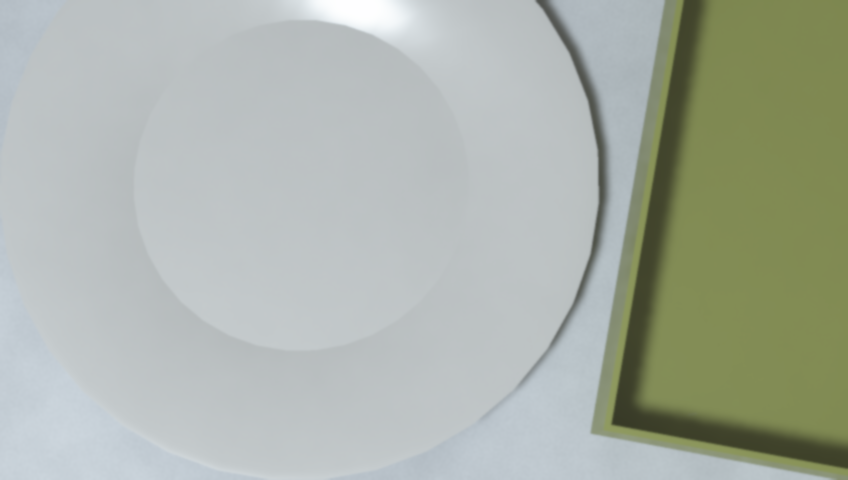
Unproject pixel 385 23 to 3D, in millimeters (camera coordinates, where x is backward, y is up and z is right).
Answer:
(-595, 74, -13)

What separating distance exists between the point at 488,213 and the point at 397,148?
1.51 inches

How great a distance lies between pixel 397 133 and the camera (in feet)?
1.940

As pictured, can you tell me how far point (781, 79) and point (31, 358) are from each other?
0.895 feet

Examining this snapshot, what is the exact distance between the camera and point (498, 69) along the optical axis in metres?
0.587

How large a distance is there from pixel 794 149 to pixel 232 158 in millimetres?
192

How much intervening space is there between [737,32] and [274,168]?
166 millimetres

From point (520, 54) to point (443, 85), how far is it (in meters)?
0.029

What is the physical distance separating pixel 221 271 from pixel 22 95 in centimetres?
8.9

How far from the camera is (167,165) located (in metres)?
0.590

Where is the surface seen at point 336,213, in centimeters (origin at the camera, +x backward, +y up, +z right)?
(-58.8, 0.9, -3.0)

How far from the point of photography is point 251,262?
585 millimetres

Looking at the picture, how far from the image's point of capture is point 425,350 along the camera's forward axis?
57.6 centimetres

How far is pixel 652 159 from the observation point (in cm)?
55.2

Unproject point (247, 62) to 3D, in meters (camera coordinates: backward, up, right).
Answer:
(-0.595, 0.061, -0.061)

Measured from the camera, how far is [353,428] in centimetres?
56.9

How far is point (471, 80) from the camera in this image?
0.590m

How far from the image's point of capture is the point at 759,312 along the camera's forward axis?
1.918 feet
